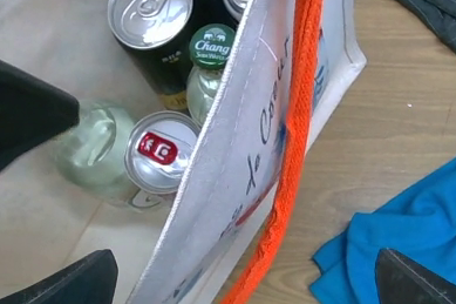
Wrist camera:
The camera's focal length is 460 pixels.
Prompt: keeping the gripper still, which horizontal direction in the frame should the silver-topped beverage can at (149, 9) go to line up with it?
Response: Right

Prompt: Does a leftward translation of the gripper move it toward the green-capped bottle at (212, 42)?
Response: Yes

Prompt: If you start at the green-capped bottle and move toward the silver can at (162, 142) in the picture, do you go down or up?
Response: Down

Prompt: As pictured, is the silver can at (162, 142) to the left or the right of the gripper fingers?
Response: Left

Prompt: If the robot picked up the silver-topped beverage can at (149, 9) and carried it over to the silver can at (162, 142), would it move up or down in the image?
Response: Down

